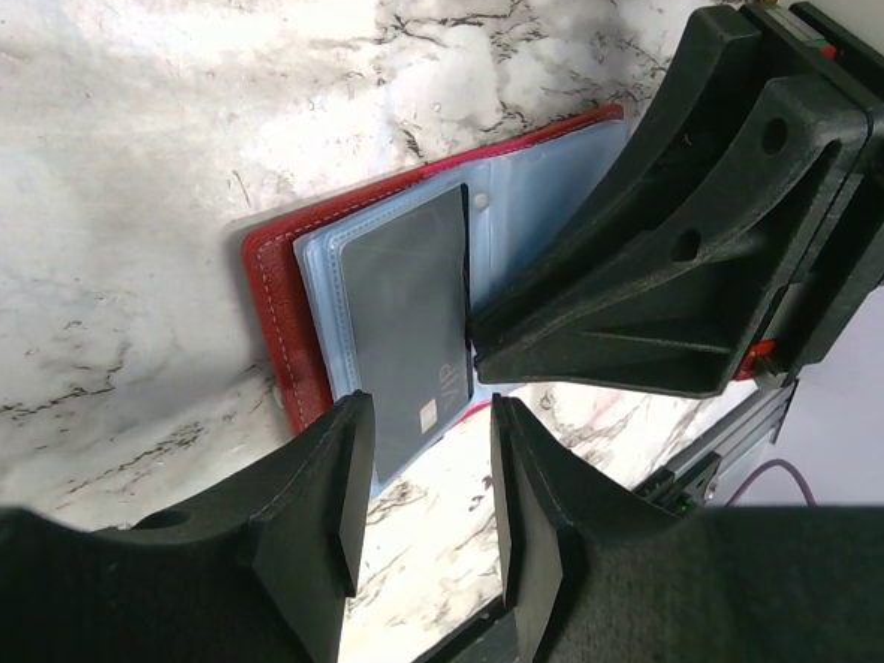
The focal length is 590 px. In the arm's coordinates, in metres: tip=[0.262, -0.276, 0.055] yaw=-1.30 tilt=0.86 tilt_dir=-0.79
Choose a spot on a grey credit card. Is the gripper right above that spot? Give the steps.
Grey credit card: at (404, 279)
Spot straight below the gripper: (360, 366)
Gap right in the picture ≈ 0.018 m
Gap up in the picture ≈ 0.021 m
Picture right, in the arm's axes = (cos(yaw), sin(yaw)) = (cos(-1.30), sin(-1.30)) = (0.267, -0.964)
Picture up, in the arm's axes = (-sin(yaw), cos(yaw)) = (0.964, 0.267)
Move = gap right × picture right + gap up × picture up = 0.018 × (0.267, -0.964) + 0.021 × (0.964, 0.267) = (0.025, -0.012) m
Goal = tip + move = (0.262, -0.276) + (0.025, -0.012) = (0.287, -0.288) m
Distance to move = √(0.025² + (-0.012)²) = 0.028 m
Lined up (within 0.02 m)? 0.028 ≥ 0.02, so no
